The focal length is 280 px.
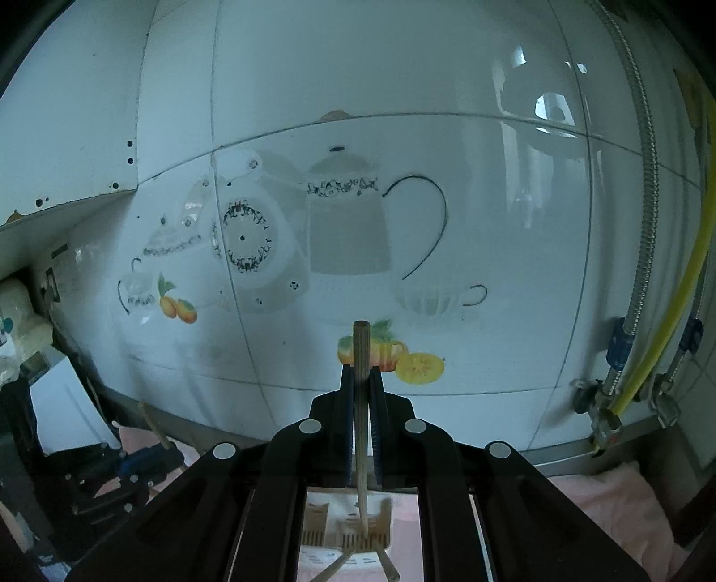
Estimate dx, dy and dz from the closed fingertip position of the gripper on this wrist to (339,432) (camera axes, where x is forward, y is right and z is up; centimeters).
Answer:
(-5.2, -0.6, -0.2)

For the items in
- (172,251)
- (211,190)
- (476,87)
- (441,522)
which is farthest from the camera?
(172,251)

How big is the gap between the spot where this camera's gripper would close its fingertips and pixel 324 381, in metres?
0.154

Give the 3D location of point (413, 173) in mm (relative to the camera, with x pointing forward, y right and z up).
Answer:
(184, 42, 96)

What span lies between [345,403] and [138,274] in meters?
0.334

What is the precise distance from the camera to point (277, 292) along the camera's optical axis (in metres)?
0.242

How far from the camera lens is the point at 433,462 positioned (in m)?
0.063

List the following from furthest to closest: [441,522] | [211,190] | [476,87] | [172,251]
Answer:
[172,251] > [211,190] > [476,87] > [441,522]

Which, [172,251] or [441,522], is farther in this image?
[172,251]

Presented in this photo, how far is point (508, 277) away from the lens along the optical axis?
0.200 meters

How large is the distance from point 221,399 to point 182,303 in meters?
0.141

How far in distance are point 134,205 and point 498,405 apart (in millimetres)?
472

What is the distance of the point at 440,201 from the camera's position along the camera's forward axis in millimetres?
188

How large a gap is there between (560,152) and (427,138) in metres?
0.113

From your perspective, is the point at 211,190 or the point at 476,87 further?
the point at 211,190

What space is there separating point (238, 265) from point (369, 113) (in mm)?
174

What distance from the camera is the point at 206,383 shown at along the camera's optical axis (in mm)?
316

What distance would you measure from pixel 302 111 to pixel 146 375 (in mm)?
449

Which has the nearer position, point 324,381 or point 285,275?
point 285,275

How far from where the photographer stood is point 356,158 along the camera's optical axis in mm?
186

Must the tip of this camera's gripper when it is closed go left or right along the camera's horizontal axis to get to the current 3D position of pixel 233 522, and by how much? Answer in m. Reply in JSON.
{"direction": "left", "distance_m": 0.032}

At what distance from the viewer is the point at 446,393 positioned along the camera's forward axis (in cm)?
25.4

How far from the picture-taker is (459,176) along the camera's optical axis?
178mm

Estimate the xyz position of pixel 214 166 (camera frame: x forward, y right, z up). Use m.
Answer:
(0.203, -0.129, 0.125)

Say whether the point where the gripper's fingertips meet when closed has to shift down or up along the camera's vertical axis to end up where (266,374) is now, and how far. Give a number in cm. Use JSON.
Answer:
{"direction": "down", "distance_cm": 4.1}

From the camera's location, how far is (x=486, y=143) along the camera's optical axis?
0.163 m

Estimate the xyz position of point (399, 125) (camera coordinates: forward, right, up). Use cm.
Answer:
(17.0, 3.1, 13.2)
